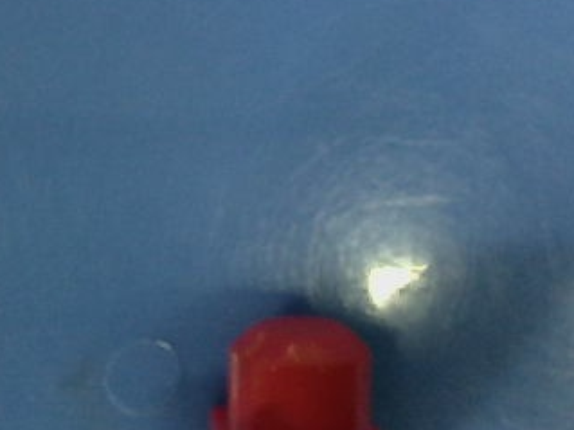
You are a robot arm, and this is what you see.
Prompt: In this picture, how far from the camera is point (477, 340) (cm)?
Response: Around 18.6 centimeters.

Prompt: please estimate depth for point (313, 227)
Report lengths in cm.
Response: I'd say 17.6 centimeters.

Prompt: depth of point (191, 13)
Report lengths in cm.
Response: Approximately 16.7 centimeters.

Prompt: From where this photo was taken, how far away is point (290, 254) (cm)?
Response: Approximately 17.6 centimeters.

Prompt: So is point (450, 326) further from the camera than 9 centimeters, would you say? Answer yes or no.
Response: yes

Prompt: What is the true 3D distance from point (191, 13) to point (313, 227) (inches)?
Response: About 2.0 inches apart.

